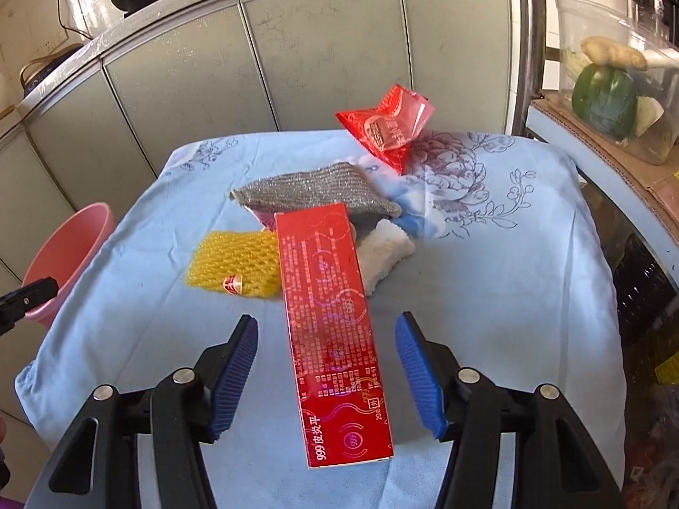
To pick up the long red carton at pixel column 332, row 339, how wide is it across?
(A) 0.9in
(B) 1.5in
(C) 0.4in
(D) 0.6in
(B)
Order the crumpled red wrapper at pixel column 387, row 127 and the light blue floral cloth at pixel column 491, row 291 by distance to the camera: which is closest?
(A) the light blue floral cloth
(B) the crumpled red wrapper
(A)
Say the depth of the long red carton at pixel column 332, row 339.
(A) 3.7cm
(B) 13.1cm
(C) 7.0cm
(B)
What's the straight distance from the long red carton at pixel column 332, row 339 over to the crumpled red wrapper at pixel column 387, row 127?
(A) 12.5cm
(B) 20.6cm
(B)
